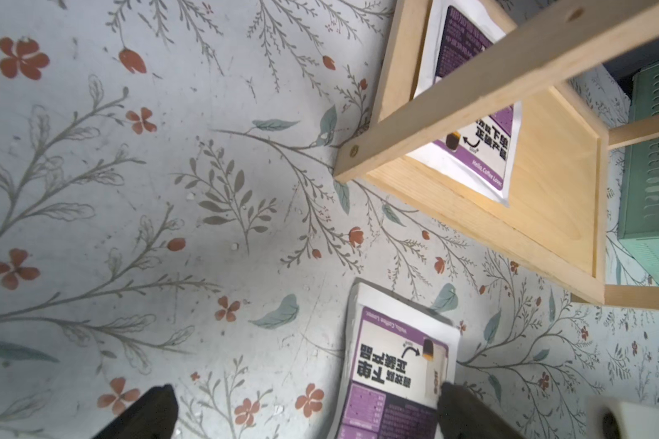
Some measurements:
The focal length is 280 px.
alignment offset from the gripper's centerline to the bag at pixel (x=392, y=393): right 0.058m / down 0.075m
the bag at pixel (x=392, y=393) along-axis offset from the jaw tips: 0.057m
